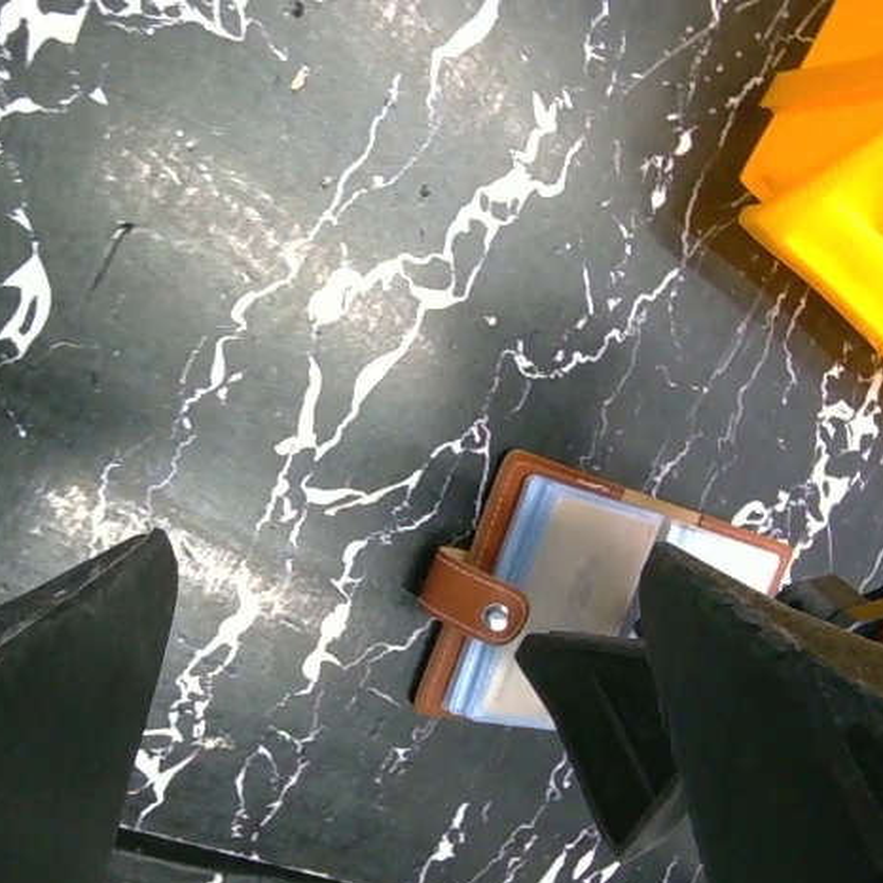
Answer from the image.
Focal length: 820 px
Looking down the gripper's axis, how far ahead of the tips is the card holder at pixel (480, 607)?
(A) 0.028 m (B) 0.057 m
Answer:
B
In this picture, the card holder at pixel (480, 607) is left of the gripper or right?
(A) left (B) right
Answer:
B
